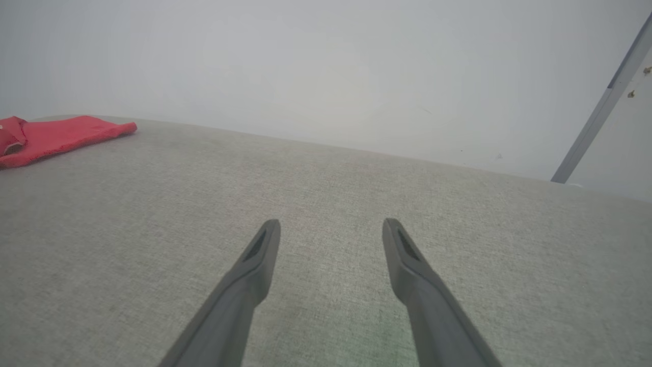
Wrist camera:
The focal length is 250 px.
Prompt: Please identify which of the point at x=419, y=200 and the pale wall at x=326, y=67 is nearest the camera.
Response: Looks like the point at x=419, y=200.

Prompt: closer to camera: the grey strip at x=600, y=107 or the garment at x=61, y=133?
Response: The nearer one is the garment.

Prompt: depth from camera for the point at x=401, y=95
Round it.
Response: The point at x=401, y=95 sits about 45 centimetres away.

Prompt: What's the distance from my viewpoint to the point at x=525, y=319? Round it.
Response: Close to 14 centimetres.

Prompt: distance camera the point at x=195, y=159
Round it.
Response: It's roughly 29 centimetres from the lens.

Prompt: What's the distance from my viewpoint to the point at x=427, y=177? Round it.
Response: Around 27 centimetres.

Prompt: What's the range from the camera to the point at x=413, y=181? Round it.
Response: It's about 26 centimetres away.

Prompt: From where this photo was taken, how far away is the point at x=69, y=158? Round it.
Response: Its depth is about 29 centimetres.

